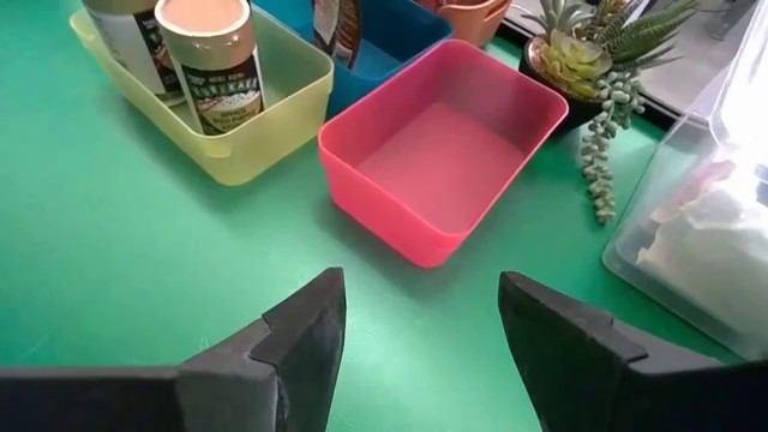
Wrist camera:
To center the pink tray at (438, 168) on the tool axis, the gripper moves 3.4 centimetres to the right and 2.7 centimetres down.
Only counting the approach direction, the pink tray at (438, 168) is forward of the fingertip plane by 24.8 centimetres.
